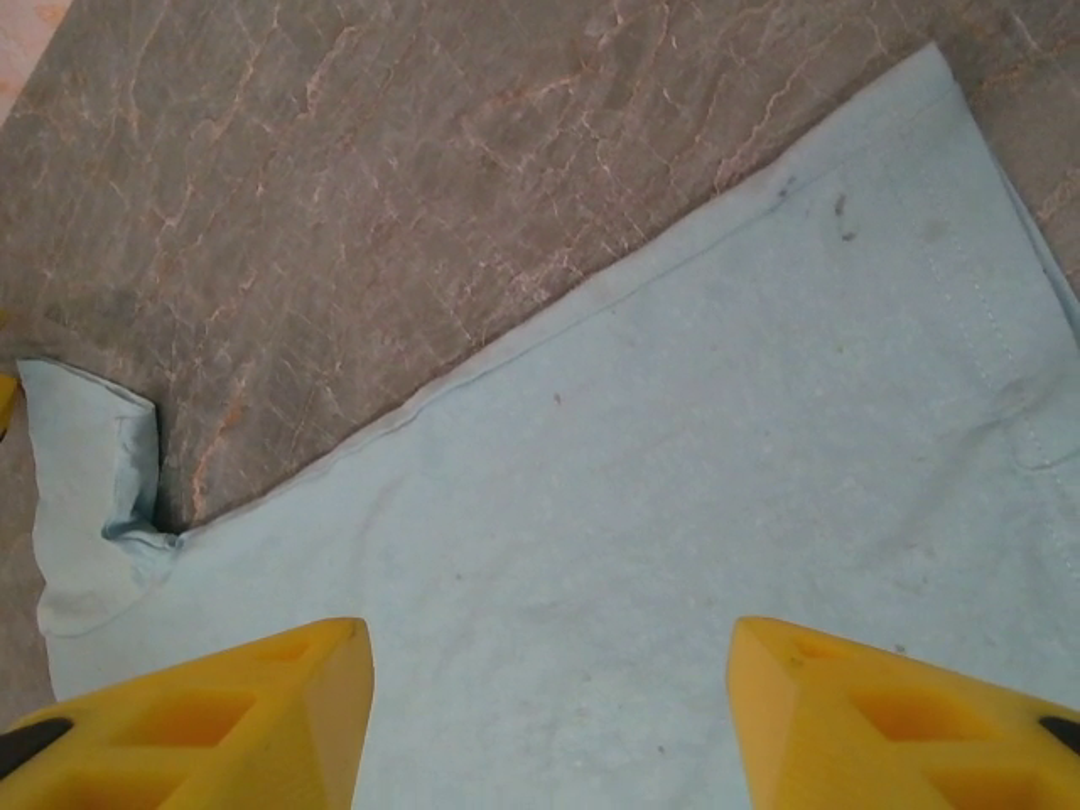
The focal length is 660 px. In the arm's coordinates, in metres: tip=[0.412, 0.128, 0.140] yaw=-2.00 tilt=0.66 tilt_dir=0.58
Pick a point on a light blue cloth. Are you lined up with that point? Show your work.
Light blue cloth: at (675, 490)
Where the gripper would land if it went straight down: (775, 476)
Gap right in the image ≈ -0.030 m
Gap up in the image ≈ -0.008 m
Image right, in the arm's axes = (cos(yaw), sin(yaw)) = (cos(-2.00), sin(-2.00)) = (-0.416, -0.909)
Image up, in the arm's axes = (-sin(yaw), cos(yaw)) = (0.909, -0.416)
Move = gap right × image right + gap up × image up = -0.030 × (-0.416, -0.909) + (-0.008) × (0.909, -0.416) = (0.005, 0.031) m
Target = tip + move = (0.412, 0.128) + (0.005, 0.031) = (0.417, 0.159) m
Length of the move = √(0.005² + 0.031²) = 0.031 m
Lined up (within 0.02 m)? 0.031 ≥ 0.02, so no
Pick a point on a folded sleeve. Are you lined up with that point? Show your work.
Folded sleeve: at (85, 490)
Where the gripper would land if it went straight down: (775, 476)
Gap right in the image ≈ -0.425 m
Gap up in the image ≈ -0.063 m
Image right, in the arm's axes = (cos(yaw), sin(yaw)) = (cos(-2.00), sin(-2.00)) = (-0.416, -0.909)
Image up, in the arm's axes = (-sin(yaw), cos(yaw)) = (0.909, -0.416)
Move = gap right × image right + gap up × image up = -0.425 × (-0.416, -0.909) + (-0.063) × (0.909, -0.416) = (0.120, 0.413) m
Target = tip + move = (0.412, 0.128) + (0.120, 0.413) = (0.532, 0.541) m
Length of the move = √(0.120² + 0.413²) = 0.430 m
Lined up (within 0.02 m)? 0.430 ≥ 0.02, so no
